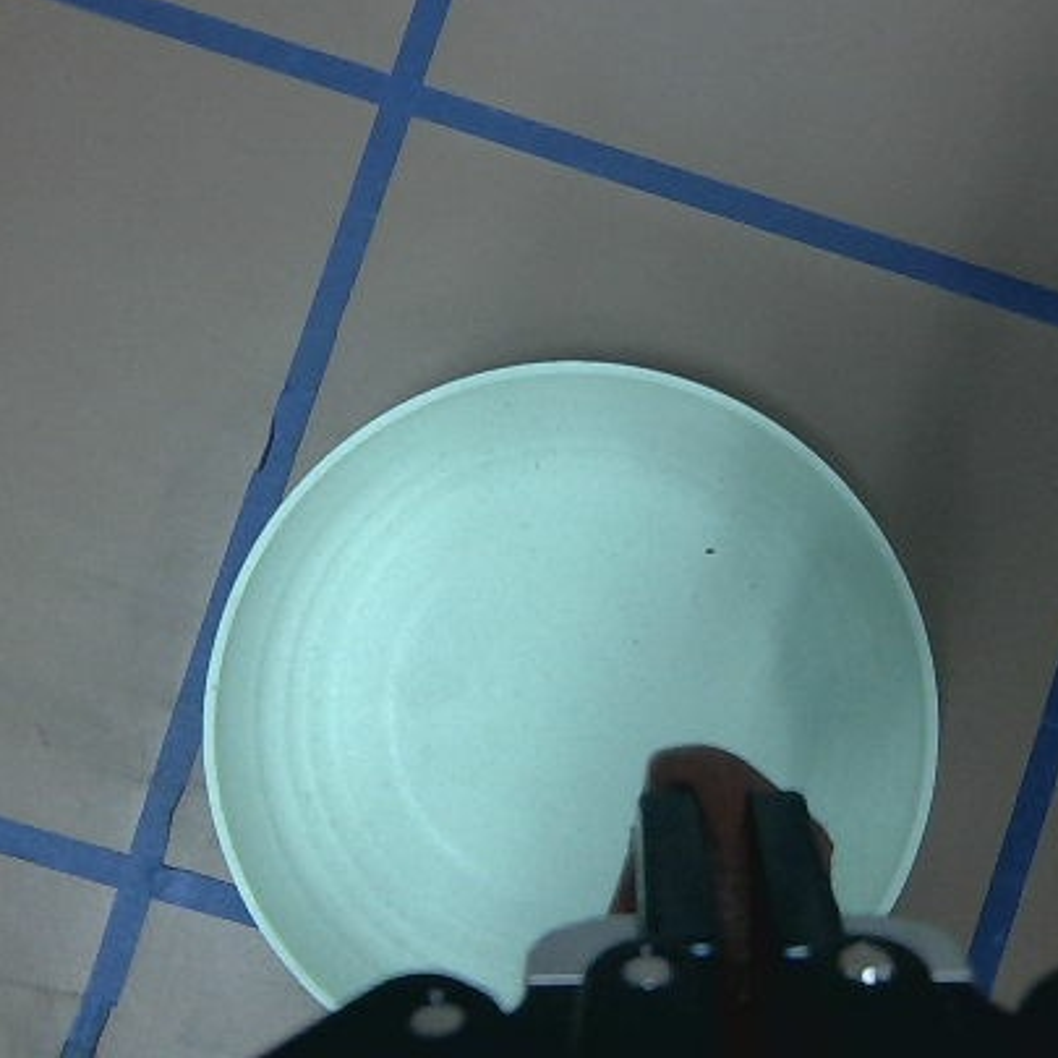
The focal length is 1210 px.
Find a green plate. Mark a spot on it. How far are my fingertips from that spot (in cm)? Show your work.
Where the fingertips would meet: at (719, 869), depth ≈ 16.0 cm
Green plate: at (562, 568), depth ≈ 35.2 cm
Ahead = object depth − fingertip depth = 35.2 − 16.0 = 19.2 cm
Right of the fingertips ≈ -3.2 cm
Down from the fingertips ≈ -1.8 cm
Distance = √(ahead² + right² + down²) = √(19.2² + (-3.2)² + (-1.8)²) = 19.5 cm
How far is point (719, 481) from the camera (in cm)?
35.0
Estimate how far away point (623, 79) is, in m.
0.36
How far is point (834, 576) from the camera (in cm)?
34.7
